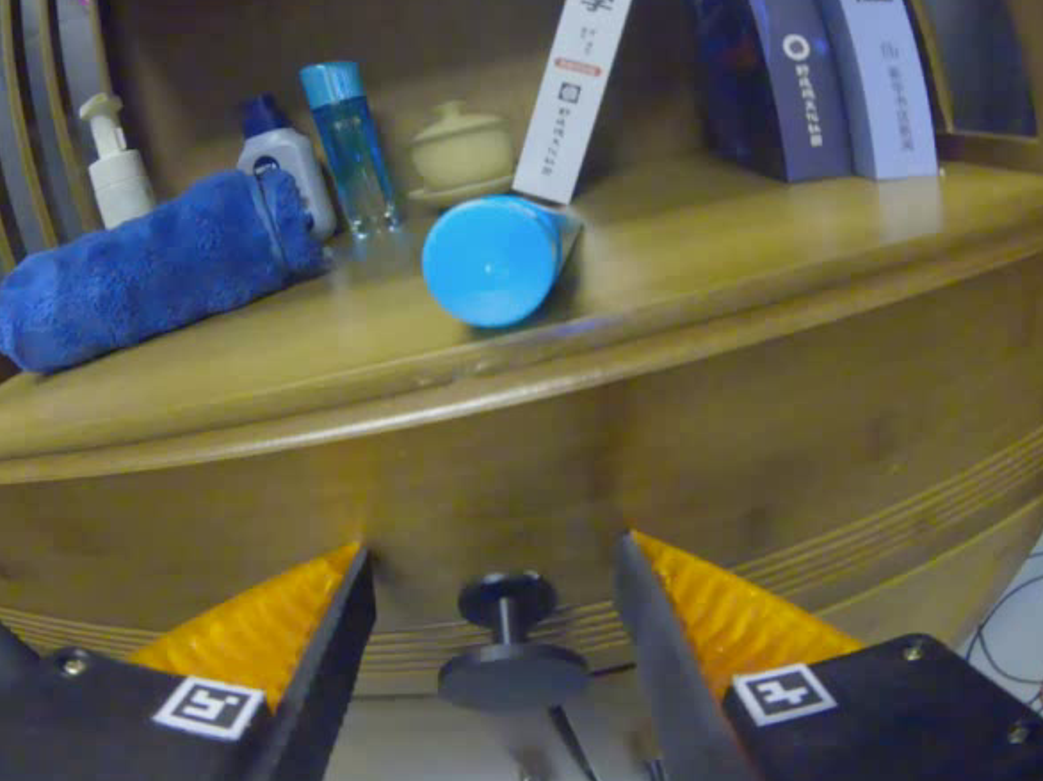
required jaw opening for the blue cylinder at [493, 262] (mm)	34
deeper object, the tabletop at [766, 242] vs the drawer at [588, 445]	tabletop
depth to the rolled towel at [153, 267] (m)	0.231
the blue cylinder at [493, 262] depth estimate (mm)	139
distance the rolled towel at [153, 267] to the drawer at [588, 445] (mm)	211
